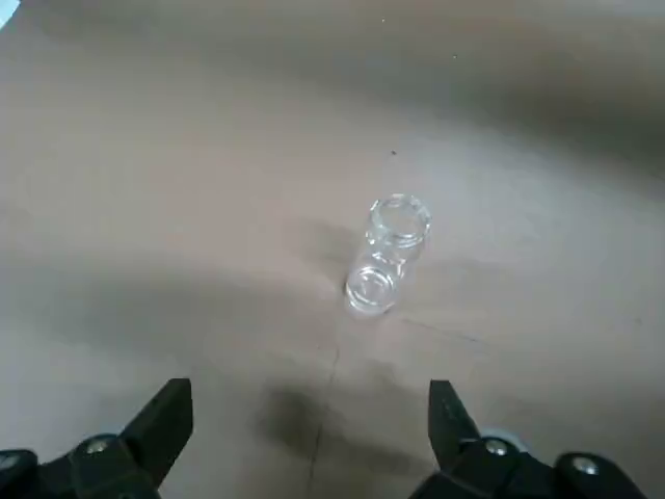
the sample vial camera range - 20.6 centimeters
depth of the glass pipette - No glass pipette in this image
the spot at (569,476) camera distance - 8.6 centimeters
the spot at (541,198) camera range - 25.8 centimeters
